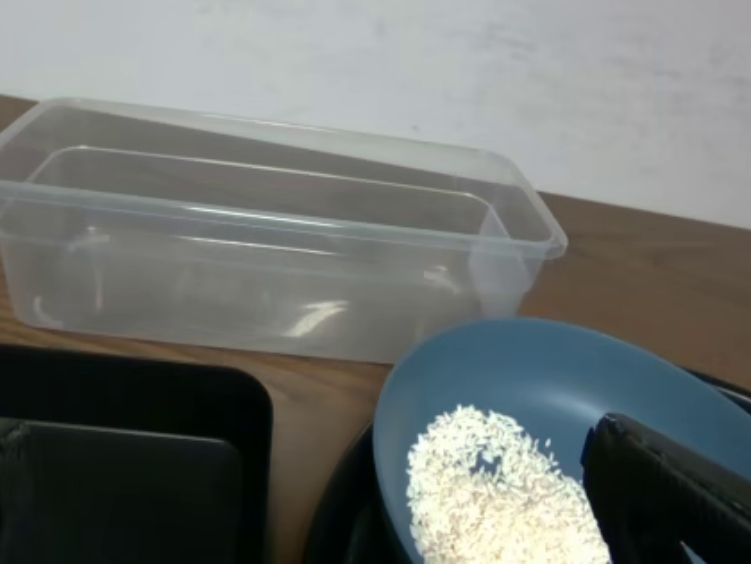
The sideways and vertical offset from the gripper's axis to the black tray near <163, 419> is 7.4 centimeters left and 13.2 centimeters down.
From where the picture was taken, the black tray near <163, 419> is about 28.5 centimeters away.
